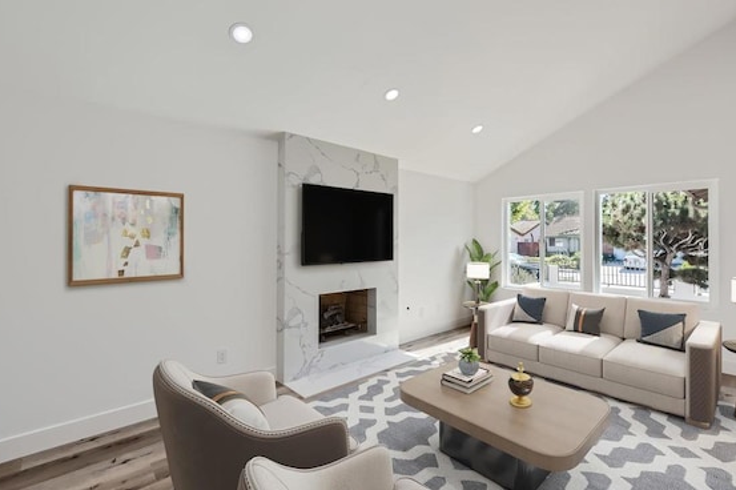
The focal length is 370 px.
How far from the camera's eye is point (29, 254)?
247 centimetres

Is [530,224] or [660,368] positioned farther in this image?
[530,224]

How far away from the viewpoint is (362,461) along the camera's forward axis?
1423 mm

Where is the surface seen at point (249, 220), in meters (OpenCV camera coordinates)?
(-1.14, -0.24, 3.51)

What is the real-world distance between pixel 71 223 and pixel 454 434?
120 inches

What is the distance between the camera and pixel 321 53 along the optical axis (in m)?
2.78

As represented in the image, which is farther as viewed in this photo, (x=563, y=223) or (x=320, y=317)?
(x=563, y=223)

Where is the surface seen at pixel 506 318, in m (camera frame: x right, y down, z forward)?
(1.68, 0.89, 4.49)

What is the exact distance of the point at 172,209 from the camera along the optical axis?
304cm

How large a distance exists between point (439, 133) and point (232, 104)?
7.98 feet

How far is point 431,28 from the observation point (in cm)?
282

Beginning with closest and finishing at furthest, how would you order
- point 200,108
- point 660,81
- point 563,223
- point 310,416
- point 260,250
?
point 310,416
point 200,108
point 260,250
point 660,81
point 563,223

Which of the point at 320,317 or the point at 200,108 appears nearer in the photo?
the point at 200,108

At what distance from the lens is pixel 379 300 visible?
4.58 metres

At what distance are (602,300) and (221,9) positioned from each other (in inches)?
176

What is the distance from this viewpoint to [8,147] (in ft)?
7.75

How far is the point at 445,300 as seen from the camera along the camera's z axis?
5728 millimetres

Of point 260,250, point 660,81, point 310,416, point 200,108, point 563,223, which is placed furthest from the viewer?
point 563,223

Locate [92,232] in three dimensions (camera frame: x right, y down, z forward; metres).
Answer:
(-2.04, -0.10, 2.68)

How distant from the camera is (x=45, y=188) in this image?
8.20 feet

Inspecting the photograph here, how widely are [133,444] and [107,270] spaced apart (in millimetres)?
1261

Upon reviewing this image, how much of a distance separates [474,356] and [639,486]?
1.12m

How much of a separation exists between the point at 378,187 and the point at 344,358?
6.74 feet
